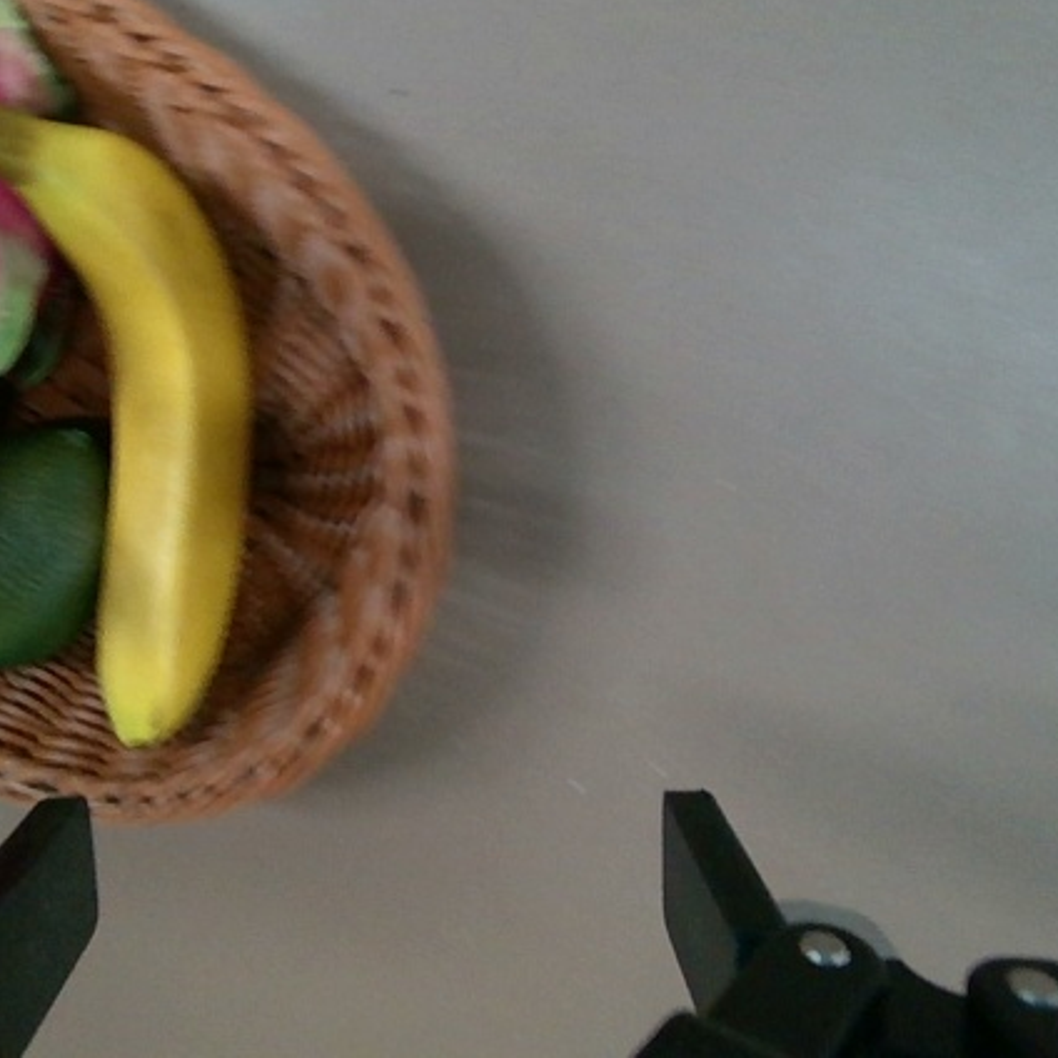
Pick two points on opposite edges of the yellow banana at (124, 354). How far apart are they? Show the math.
True size ~ 16.5 cm
Opposite edges: (48, 121), (221, 652)
Size in the image = sqrt((221 - 48)**2 + (652 - 121)**2) = 558 px
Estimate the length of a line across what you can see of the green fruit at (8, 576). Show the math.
True size ~ 7.3 cm
Opposite edges: (8, 435), (8, 664)
Size in the image = 664 - 435 = 229 px
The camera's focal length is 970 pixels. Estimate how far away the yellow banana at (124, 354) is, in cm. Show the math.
Depth = focal length * true size / size in the image = 970 * 16.5 / 558 = 28.7 cm
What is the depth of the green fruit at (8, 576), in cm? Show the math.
Depth = focal length * true size / size in the image = 970 * 7.3 / 229 = 30.9 cm
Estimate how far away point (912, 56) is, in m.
0.281
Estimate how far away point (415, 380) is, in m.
0.259
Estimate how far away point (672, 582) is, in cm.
32.5
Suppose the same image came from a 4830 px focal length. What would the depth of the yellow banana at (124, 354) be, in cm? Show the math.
Depth = focal length * true size / size in the image = 4830 * 16.5 / 558 = 142.8 cm
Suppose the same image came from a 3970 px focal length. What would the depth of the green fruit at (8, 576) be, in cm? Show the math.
Depth = focal length * true size / size in the image = 3970 * 7.3 / 229 = 126.6 cm
